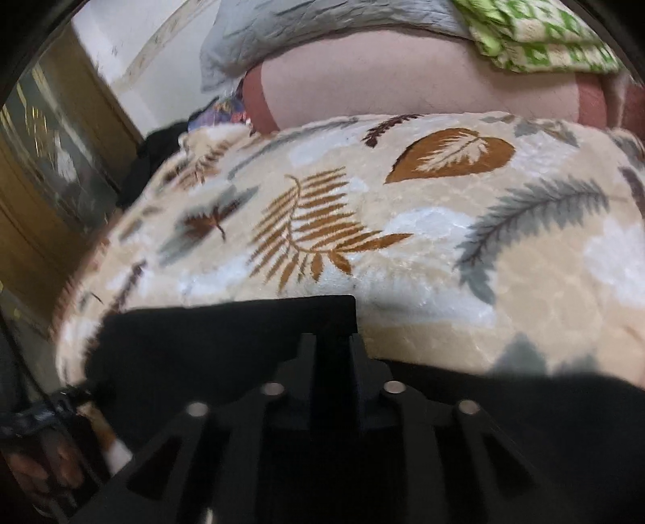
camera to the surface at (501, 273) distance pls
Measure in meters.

0.139 meters

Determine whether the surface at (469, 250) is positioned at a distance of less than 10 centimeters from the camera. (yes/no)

No

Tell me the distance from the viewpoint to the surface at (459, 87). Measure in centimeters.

27.5 centimeters

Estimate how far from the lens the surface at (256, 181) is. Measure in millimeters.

314 millimeters

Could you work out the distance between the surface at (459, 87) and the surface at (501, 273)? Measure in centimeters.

35.2 centimeters

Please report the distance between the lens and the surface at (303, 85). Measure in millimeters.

376 millimeters

